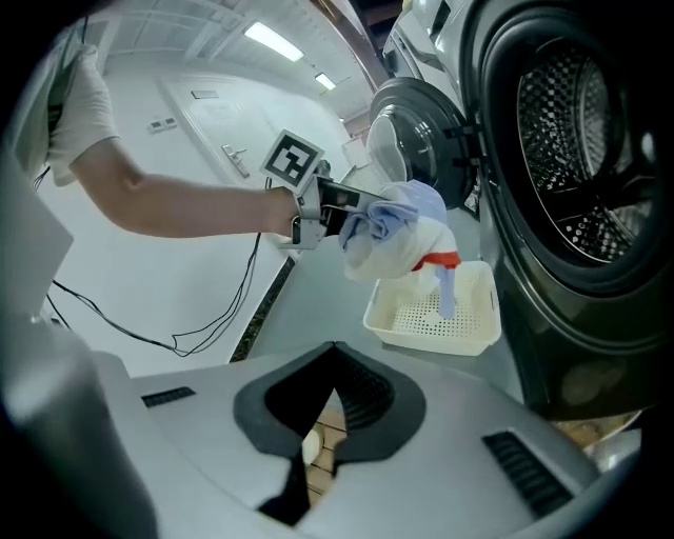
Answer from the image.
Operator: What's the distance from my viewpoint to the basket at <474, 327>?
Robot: The picture puts the basket at <474, 327> at a depth of 38.4cm.
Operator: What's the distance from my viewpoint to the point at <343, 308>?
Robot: The picture puts the point at <343, 308> at a depth of 75.0cm.
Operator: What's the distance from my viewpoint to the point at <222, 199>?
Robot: The picture puts the point at <222, 199> at a depth of 19.0cm.
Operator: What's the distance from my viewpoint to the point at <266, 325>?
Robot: The picture puts the point at <266, 325> at a depth of 93.0cm.
